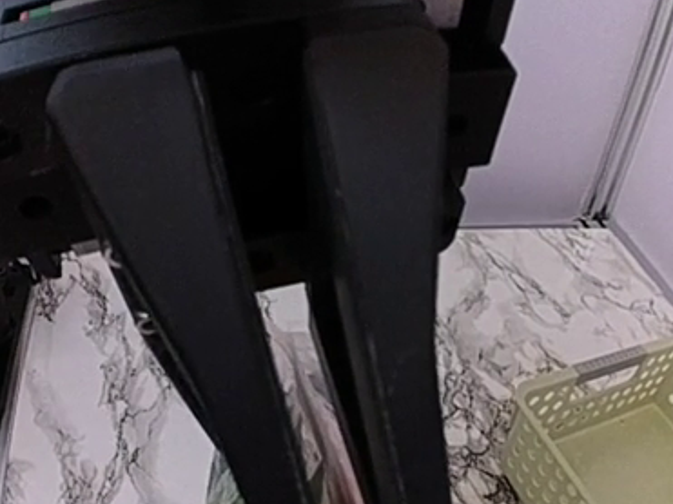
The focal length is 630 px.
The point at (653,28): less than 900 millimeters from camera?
Yes.
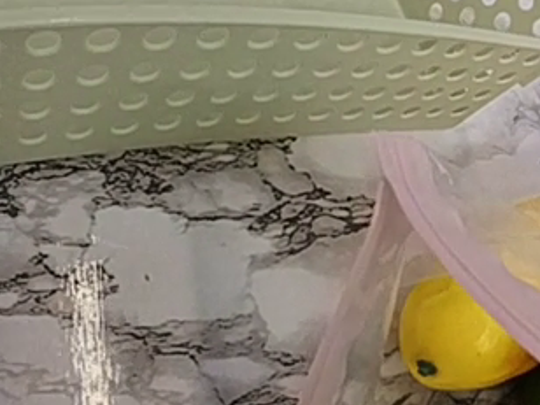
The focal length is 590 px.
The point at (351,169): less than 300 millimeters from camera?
Yes.
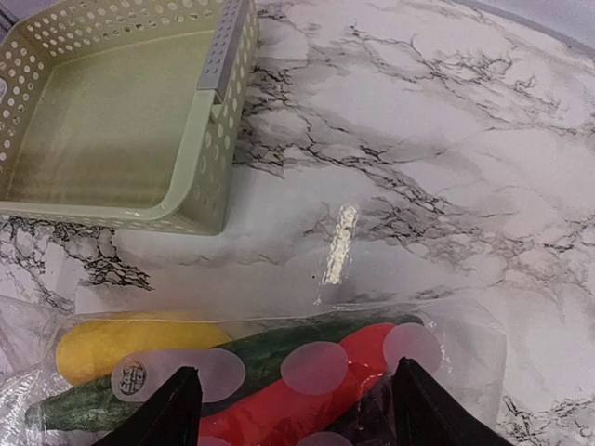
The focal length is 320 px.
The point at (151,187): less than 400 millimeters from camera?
Yes.
